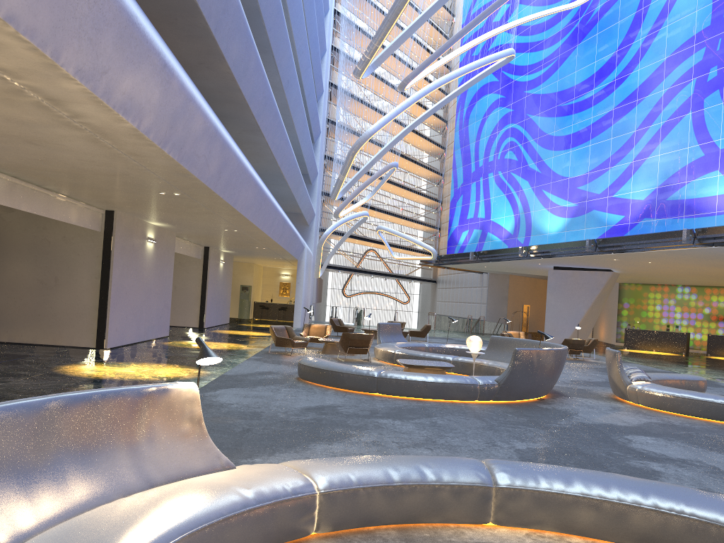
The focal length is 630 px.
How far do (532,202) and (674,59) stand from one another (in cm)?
1000

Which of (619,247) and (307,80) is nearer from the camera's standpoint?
(619,247)

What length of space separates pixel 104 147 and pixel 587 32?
2703 centimetres

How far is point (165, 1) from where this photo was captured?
1119 centimetres

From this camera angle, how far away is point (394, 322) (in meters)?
28.8

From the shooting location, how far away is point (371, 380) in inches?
426

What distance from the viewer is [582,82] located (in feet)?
96.3

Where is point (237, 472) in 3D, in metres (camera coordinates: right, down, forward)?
(-0.84, 1.21, 4.22)

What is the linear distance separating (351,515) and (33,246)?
45.8 feet

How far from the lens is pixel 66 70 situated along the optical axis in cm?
544

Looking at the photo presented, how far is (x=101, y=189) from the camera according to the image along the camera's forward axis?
40.3 ft

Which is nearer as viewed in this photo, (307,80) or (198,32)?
(198,32)

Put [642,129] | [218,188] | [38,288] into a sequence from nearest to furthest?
[218,188] < [38,288] < [642,129]

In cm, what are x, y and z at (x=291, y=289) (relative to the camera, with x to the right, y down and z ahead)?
(-485, -23, 4320)

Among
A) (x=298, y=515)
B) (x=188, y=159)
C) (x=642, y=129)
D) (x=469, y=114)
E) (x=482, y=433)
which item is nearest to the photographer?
(x=298, y=515)

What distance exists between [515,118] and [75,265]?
2634cm

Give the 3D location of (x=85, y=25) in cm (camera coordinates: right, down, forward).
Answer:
(-237, -229, 536)

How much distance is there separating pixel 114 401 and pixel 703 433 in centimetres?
864

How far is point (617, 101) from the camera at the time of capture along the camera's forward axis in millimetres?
26980

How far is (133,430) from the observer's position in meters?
3.94

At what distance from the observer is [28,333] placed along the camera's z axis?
50.6 feet

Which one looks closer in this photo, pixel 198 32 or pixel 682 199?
pixel 198 32

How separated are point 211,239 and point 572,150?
17.7 m
